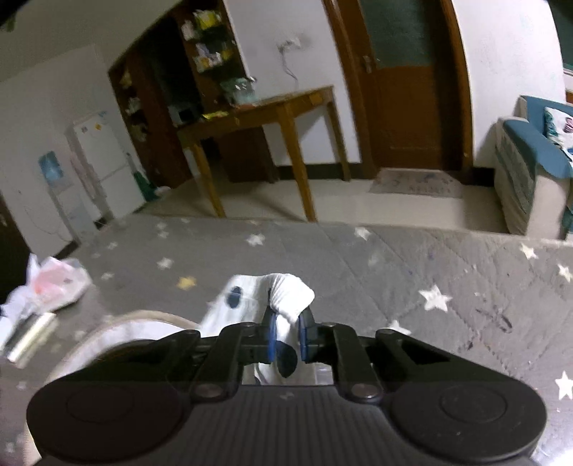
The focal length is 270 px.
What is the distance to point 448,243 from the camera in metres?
0.23

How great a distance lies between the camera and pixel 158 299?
290mm

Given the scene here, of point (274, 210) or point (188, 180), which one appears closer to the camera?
point (274, 210)

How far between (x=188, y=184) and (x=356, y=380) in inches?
142.10

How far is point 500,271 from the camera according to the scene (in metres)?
0.18

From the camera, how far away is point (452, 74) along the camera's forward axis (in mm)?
1296

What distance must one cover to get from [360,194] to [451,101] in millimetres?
1028

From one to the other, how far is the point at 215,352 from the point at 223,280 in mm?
217

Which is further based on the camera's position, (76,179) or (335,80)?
(76,179)

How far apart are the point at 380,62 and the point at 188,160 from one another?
281.2 cm

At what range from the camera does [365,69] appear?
161.2cm

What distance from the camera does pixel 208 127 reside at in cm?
145.1

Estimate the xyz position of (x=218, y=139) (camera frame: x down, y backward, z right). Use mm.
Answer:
(-1102, -2466, -684)

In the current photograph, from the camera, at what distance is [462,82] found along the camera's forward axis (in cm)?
115.9

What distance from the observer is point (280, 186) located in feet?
7.57

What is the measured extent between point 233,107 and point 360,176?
3.600 feet

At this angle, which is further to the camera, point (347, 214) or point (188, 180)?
point (188, 180)

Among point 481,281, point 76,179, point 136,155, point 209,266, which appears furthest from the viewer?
point 136,155

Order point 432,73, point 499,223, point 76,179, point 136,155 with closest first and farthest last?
point 499,223, point 432,73, point 76,179, point 136,155

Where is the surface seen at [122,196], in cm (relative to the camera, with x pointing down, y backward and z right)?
(-64.6, -283.5, -206.4)

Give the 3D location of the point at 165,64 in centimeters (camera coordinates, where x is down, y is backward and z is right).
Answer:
(-231.4, -249.0, -152.8)

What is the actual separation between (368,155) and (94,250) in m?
1.89

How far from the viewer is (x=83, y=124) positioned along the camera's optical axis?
220.5 centimetres
